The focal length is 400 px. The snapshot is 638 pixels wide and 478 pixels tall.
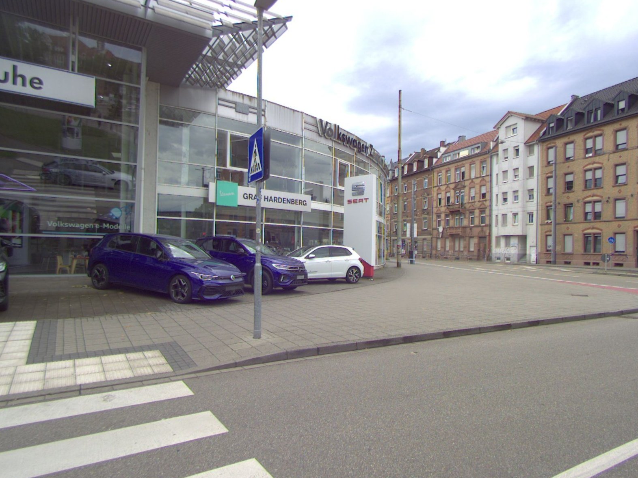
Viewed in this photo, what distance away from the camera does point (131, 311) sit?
24.9ft

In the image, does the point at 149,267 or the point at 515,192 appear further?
the point at 515,192

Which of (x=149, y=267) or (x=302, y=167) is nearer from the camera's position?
(x=149, y=267)

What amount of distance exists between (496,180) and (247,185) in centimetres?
5456

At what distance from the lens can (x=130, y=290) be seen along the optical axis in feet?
31.3

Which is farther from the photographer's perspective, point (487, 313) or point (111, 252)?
point (111, 252)

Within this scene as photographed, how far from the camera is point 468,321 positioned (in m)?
8.00

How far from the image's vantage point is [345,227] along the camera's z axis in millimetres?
19205

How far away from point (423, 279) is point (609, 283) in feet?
29.7

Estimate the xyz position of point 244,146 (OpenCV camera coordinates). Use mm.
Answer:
(-1202, -1428, 6405)

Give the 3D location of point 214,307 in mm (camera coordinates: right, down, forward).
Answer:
(-2234, 1406, 8404)

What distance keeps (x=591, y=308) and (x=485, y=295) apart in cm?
268

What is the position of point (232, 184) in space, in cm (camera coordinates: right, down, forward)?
(-339, -204, 1552)

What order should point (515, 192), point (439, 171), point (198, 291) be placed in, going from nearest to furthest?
1. point (198, 291)
2. point (515, 192)
3. point (439, 171)

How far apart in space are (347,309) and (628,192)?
142 feet

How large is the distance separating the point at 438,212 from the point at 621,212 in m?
27.5

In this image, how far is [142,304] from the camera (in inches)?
324

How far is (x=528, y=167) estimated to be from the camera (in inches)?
2013

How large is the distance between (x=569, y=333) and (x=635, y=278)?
18.5m

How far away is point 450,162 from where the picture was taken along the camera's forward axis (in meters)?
63.8

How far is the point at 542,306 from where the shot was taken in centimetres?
1043

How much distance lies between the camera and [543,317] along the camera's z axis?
360 inches

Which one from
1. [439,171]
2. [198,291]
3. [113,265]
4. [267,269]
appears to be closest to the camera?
[198,291]
